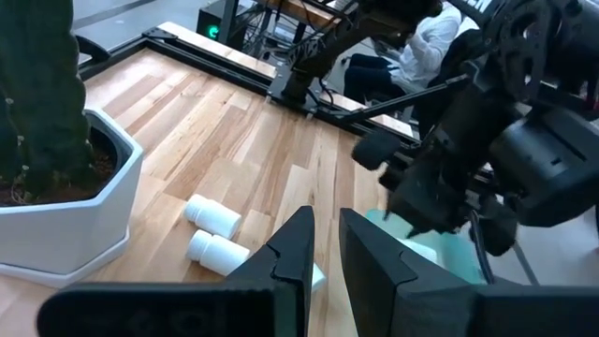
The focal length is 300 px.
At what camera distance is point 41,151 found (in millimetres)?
235

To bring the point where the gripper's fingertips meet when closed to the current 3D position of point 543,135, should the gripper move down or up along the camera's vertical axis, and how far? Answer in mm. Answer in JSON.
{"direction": "up", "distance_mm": 45}

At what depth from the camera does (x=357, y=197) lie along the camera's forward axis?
1.937 feet

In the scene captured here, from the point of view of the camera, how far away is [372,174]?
0.664 m

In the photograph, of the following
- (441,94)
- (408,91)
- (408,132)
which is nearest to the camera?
(441,94)

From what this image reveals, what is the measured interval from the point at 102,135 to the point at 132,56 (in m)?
0.447

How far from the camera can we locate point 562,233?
2.548 metres

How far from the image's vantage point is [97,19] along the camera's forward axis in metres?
2.452

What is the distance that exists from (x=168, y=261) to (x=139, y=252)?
0.035 metres

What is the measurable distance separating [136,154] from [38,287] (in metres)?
0.169

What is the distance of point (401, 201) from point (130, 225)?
1.083 feet

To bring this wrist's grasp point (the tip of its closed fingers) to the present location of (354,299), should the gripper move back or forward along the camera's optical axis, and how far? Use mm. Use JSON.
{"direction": "back", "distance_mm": 25}

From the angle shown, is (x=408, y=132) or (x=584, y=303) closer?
(x=584, y=303)

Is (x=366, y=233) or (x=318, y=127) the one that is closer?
(x=366, y=233)

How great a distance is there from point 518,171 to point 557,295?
22.8 cm

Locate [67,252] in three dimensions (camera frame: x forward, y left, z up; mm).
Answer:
(275, 214, -75)

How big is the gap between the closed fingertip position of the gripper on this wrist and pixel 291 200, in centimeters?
41.1

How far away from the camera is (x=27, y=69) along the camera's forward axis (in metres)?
0.198

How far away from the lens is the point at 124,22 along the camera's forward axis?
8.384 ft

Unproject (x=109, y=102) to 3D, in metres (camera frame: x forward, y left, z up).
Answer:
(0.530, 0.337, 0.121)

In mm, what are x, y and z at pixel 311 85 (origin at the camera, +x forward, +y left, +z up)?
(768, -25, 216)

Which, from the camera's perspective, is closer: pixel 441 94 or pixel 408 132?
pixel 441 94

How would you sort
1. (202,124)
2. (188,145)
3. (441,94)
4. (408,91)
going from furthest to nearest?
(408,91) → (441,94) → (202,124) → (188,145)

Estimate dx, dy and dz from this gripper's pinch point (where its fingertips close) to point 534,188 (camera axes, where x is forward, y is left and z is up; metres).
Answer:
(0.100, -0.153, 0.007)

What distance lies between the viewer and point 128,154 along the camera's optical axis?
298 millimetres

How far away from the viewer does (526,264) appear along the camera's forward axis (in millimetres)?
2075

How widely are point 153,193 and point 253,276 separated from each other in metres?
0.421
